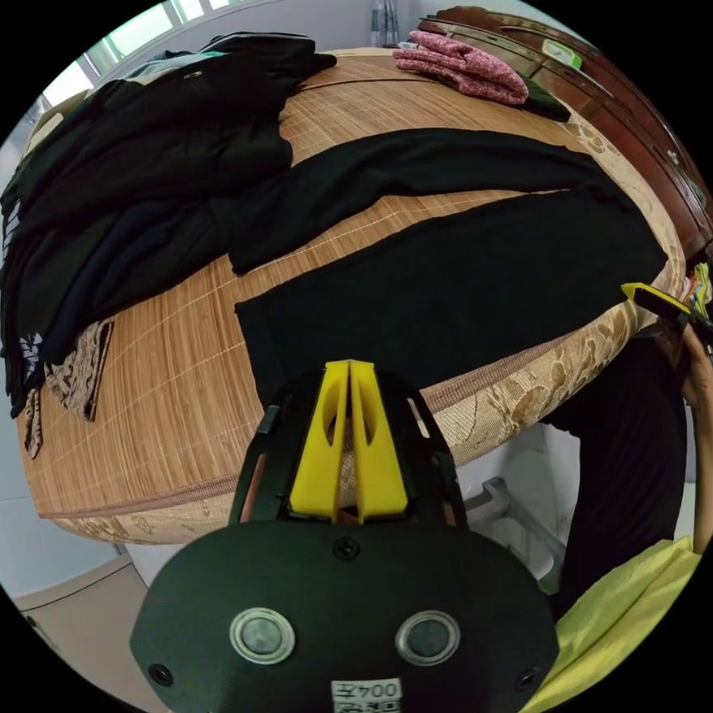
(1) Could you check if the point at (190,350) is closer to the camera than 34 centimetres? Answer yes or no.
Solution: yes
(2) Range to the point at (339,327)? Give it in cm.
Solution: 18.2 centimetres.
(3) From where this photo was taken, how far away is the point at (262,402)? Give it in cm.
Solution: About 17.3 centimetres.
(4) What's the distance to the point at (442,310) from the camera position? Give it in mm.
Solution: It's about 182 millimetres away.
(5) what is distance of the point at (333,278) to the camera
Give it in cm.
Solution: Close to 19.5 centimetres.
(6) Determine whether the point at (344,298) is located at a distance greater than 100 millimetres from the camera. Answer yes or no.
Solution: yes
